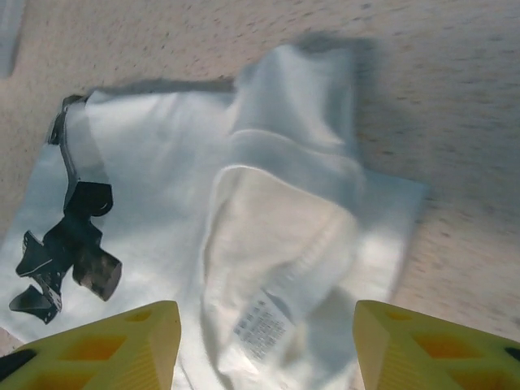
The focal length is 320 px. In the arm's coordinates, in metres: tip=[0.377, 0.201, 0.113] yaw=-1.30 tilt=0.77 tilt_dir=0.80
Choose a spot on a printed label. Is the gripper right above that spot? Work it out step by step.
Printed label: pixel (262, 322)
Going straight down, the gripper lands at: (338, 289)
Error right in the picture: about -0.036 m
Error up in the picture: about -0.016 m
Picture right, in the arm's axes = (cos(yaw), sin(yaw)) = (cos(-1.30), sin(-1.30)) = (0.267, -0.964)
Picture up, in the arm's axes = (-sin(yaw), cos(yaw)) = (0.964, 0.267)
Move = error right * picture right + error up * picture up = -0.036 * (0.267, -0.964) + (-0.016) * (0.964, 0.267) = (-0.025, 0.030) m
Target = tip + move = (0.377, 0.201) + (-0.025, 0.030) = (0.352, 0.231) m
Distance to move = sqrt((-0.025)^2 + 0.030^2) = 0.039 m
Lined up (within 0.02 m)? 0.039 >= 0.02, so no
